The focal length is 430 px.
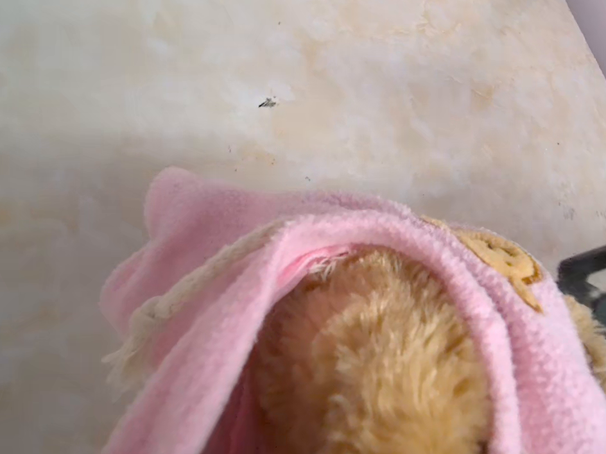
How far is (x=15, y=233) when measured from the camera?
23.6cm

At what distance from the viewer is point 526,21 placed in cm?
54.4

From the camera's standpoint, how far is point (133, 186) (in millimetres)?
264

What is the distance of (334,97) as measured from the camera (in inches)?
13.69

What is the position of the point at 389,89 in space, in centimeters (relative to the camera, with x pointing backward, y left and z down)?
(-37.9, -8.0, -11.6)

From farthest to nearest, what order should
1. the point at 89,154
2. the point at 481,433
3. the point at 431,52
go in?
the point at 431,52 > the point at 89,154 > the point at 481,433

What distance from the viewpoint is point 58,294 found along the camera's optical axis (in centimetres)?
23.1

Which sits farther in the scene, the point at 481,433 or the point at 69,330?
the point at 69,330

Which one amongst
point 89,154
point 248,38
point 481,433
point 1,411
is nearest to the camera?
point 481,433

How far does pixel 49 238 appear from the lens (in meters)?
0.239

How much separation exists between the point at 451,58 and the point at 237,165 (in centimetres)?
27.7

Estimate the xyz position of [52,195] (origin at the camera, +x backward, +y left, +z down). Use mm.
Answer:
(-248, 121, -15)

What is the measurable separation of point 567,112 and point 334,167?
1.222 ft

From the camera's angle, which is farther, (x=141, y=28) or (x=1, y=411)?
(x=141, y=28)

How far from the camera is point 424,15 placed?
0.446 metres

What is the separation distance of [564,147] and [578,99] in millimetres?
118

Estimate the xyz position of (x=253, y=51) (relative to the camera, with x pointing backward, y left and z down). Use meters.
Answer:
(-0.334, 0.033, -0.122)

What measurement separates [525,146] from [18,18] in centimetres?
42.5

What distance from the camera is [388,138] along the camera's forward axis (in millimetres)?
354

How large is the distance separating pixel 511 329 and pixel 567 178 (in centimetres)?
44.9

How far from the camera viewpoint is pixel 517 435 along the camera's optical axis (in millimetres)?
71

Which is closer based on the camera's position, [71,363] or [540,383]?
[540,383]

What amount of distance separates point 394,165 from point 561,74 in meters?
0.364
